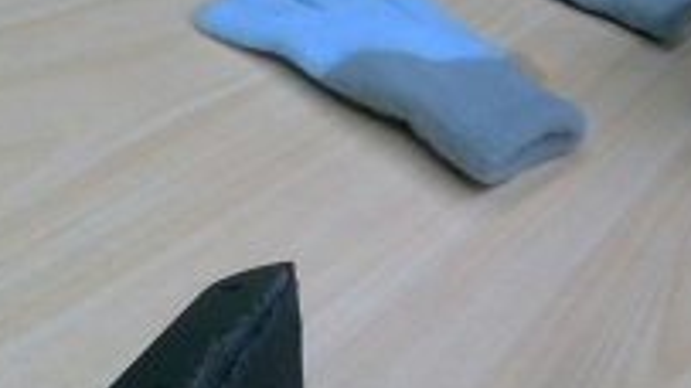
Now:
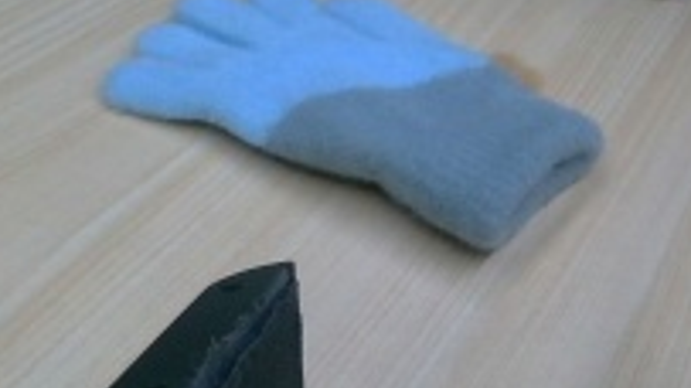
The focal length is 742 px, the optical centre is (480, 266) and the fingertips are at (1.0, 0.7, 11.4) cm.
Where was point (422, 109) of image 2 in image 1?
[450, 77]
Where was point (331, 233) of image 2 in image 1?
[364, 152]
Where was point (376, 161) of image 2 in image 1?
[409, 101]
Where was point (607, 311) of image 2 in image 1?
[569, 247]
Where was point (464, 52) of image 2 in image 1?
[489, 46]
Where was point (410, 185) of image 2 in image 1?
[433, 123]
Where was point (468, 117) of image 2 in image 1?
[485, 89]
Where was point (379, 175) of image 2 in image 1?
[410, 114]
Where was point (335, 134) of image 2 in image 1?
[380, 77]
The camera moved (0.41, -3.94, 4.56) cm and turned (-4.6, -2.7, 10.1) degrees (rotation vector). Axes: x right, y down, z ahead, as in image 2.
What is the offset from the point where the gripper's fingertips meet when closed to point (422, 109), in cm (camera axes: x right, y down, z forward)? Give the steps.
In image 1: (450, 77)
Lens distortion: small
Corrected for the turn = (450, 77) rotated by (4.6, 2.7, -10.1) degrees = (446, 18)
Disparity in y = 18 - 109 = -91 px
Pixels from centre = 18 - 266 = -248 px
Depth = (focal length * move down - pixels from centre * move ahead) / disparity = (742 * (-3.94) - (-248) * 4.56) / (-91) = (-2923.48 - (-1130.88)) / (-91) = -1792.6 / (-91) = 19.7 cm
Right of the camera = (x - centre x) * depth / focal length = (422 - 480) * 19.7 / 742 = -1.5 cm
Down from the camera = (y - centre y) * depth / focal length = (109 - 266) * 19.7 / 742 = -4.2 cm
Offset = (right, down, depth) - fingertips = (-1.5, -4.2, 19.7) - (1.0, 0.7, 11.4) = (-2.5, -4.9, 8.3) cm
If I closed now, would that point be between the fingertips? no
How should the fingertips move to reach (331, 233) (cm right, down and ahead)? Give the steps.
In image 1: (364, 152)
Lens distortion: small
Corrected for the turn = (364, 152) rotated by (4.6, 2.7, -10.1) degrees = (374, 111)
Disparity in y = 111 - 233 = -122 px
Pixels from centre = 111 - 266 = -155 px
Depth = (focal length * move down - pixels from centre * move ahead) / disparity = (742 * (-3.94) - (-155) * 4.56) / (-122) = (-2923.48 - (-706.8)) / (-122) = -2216.68 / (-122) = 18.2 cm
Right of the camera = (x - centre x) * depth / focal length = (331 - 480) * 18.2 / 742 = -3.7 cm
Down from the camera = (y - centre y) * depth / focal length = (233 - 266) * 18.2 / 742 = -0.8 cm
Offset = (right, down, depth) - fingertips = (-3.7, -0.8, 18.2) - (1.0, 0.7, 11.4) = (-4.7, -1.5, 6.8) cm
If I closed now, would that point be between the fingertips? no
